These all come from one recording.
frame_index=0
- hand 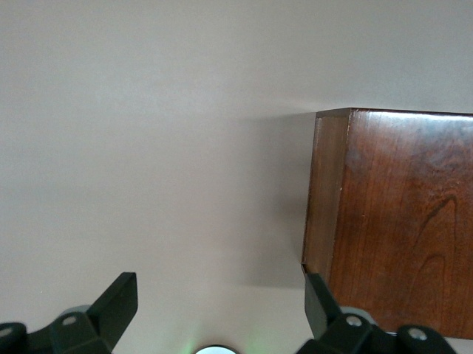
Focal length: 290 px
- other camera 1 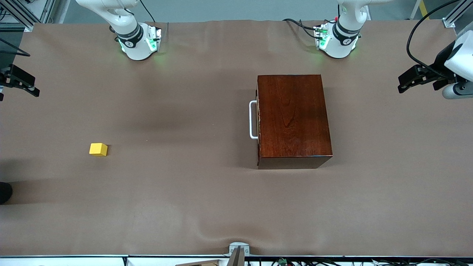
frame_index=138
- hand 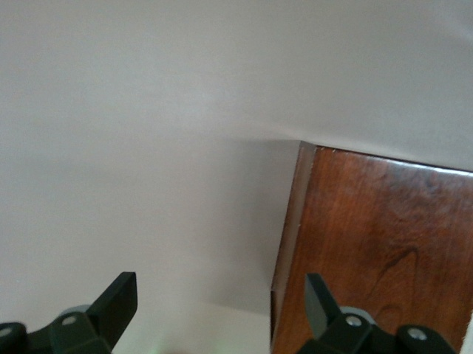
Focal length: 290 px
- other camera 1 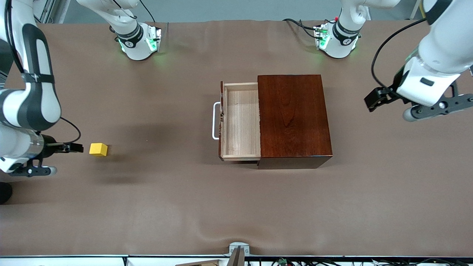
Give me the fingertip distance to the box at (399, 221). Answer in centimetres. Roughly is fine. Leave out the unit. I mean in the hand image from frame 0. 35
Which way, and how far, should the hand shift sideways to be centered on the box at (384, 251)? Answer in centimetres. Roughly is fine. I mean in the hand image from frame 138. 21 right
